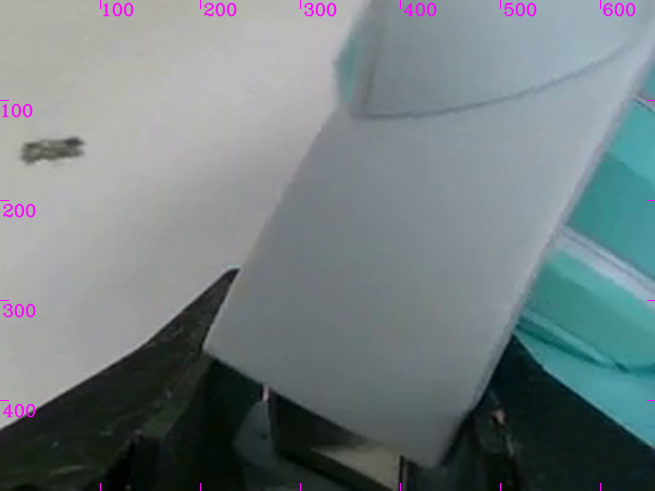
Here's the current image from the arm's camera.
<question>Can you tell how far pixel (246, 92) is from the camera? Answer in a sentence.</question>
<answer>Relative to the camera, pixel (246, 92) sits at a depth of 0.533 metres.</answer>
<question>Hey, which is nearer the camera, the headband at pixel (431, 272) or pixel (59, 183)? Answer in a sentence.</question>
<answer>Between the headband at pixel (431, 272) and pixel (59, 183), the one closer to the camera is the headband at pixel (431, 272).</answer>
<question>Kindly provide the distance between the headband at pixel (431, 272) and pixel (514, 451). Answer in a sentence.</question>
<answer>Pixel (514, 451) lies at a distance from the headband at pixel (431, 272) of about 0.025 metres.</answer>
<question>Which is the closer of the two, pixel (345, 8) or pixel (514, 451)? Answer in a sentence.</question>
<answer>Comparing pixel (345, 8) and pixel (514, 451), the smaller distance from the camera belongs to pixel (514, 451).</answer>
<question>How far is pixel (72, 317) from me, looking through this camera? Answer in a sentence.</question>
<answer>Looking through the camera, pixel (72, 317) is about 0.485 metres away.</answer>
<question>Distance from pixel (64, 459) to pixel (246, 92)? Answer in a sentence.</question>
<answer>Pixel (246, 92) and pixel (64, 459) are 0.464 metres apart.</answer>
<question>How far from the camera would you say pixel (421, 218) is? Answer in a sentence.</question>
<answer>Judging by eye, pixel (421, 218) is 0.104 metres from the camera.</answer>
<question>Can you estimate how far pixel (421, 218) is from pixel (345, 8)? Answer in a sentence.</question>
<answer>Pixel (345, 8) and pixel (421, 218) are 0.476 metres apart.</answer>
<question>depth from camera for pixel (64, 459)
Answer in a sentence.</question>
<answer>The estimated depth of pixel (64, 459) from the camera is 0.080 metres.</answer>
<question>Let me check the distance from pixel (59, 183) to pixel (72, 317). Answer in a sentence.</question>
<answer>Going straight from pixel (59, 183) to pixel (72, 317) covers 0.065 metres.</answer>
